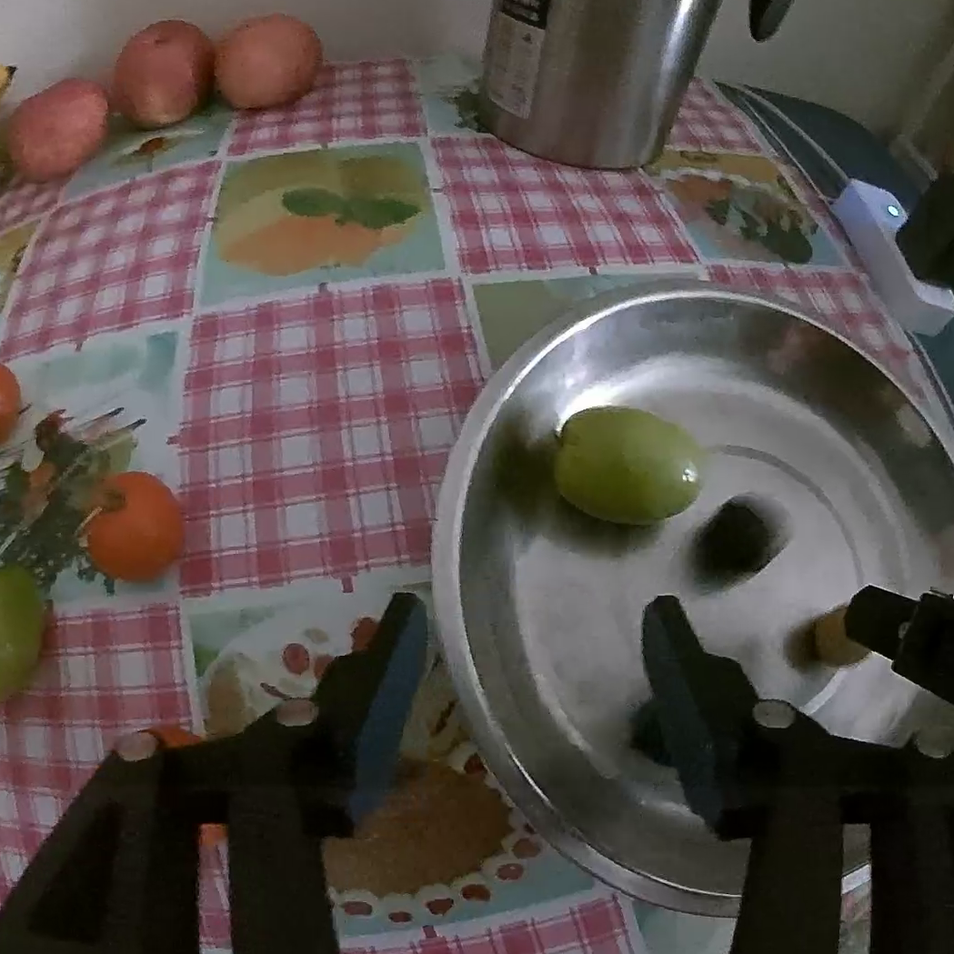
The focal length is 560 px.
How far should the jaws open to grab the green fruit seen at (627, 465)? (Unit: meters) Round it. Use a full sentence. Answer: To grasp the green fruit seen at (627, 465), the gripper must open about 0.05 m.
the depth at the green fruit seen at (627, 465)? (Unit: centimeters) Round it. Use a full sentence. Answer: The green fruit seen at (627, 465) lies at roughly 17 cm from the camera.
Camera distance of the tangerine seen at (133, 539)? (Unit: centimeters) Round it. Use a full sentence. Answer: Along the camera's viewing axis, the tangerine seen at (133, 539) is 14 cm out.
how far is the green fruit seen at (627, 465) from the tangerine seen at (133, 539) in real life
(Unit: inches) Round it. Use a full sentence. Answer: The tangerine seen at (133, 539) and the green fruit seen at (627, 465) sit about 6 in from each other.
